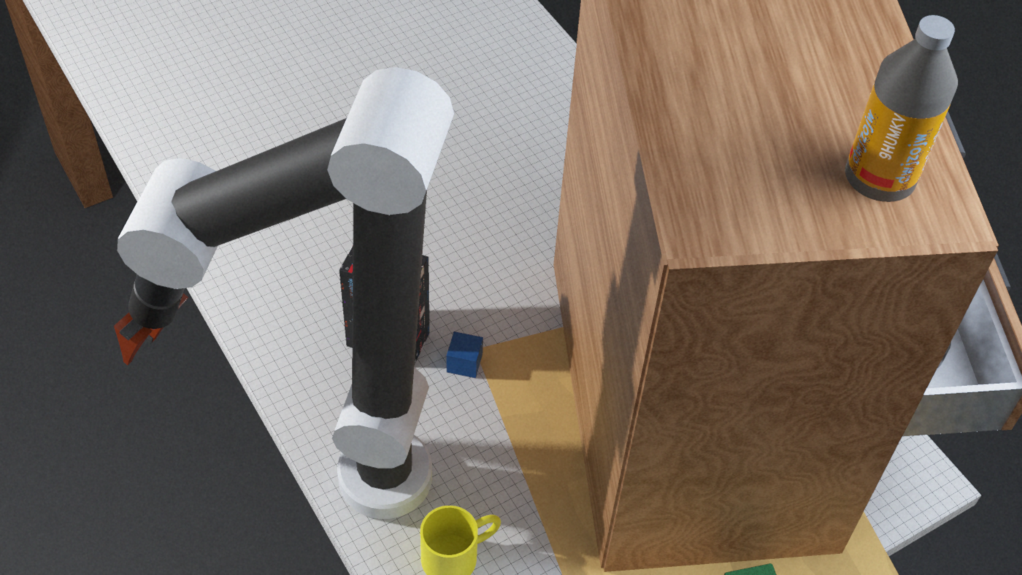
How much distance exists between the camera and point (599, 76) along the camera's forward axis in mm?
1524

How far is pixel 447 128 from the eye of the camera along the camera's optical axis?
50.66 inches

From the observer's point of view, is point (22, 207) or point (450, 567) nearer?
point (450, 567)

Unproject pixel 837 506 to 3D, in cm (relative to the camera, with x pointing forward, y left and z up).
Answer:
(164.6, -39.5, -26.4)

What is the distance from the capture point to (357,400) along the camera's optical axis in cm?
160.4

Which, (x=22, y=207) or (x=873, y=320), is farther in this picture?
(x=22, y=207)

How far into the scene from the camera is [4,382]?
2.93m

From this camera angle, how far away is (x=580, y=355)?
70.76 inches

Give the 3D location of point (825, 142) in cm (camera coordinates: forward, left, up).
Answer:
(134.0, -31.0, 14.3)

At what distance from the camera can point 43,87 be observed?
2974 millimetres

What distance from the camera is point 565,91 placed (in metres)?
2.25

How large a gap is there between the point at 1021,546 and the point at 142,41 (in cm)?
197.6

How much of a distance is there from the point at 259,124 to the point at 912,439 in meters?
1.10

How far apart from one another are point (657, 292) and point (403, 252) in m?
0.26

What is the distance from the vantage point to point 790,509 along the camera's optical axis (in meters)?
1.64

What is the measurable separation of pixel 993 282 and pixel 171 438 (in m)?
1.84

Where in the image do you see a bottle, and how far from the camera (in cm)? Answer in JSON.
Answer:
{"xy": [904, 114], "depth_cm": 120.7}

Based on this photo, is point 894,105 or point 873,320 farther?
point 873,320
